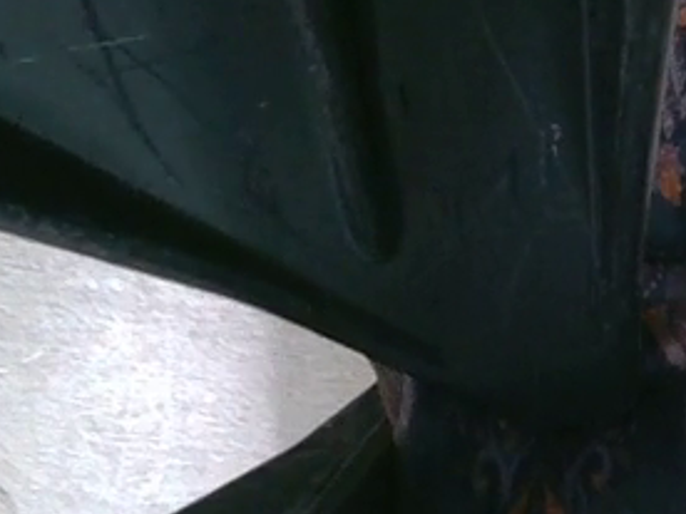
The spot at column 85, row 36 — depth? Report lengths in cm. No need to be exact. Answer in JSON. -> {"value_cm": 8}
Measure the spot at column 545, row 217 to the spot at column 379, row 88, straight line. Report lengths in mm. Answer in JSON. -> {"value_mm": 18}
